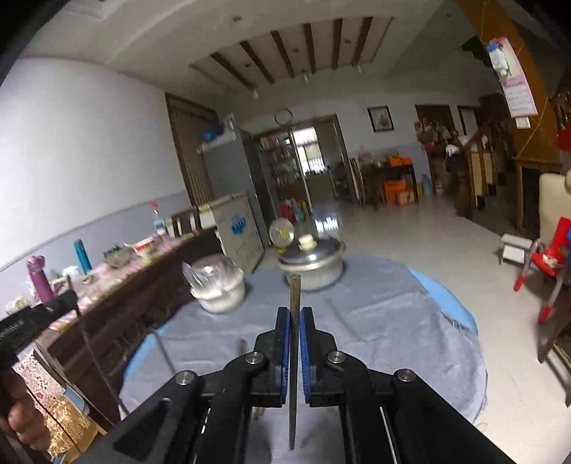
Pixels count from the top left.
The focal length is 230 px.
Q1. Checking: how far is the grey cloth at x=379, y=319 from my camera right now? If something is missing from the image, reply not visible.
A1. around 0.45 m

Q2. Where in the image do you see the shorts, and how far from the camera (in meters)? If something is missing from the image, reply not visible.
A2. not visible

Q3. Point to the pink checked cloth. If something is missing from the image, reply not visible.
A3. not visible

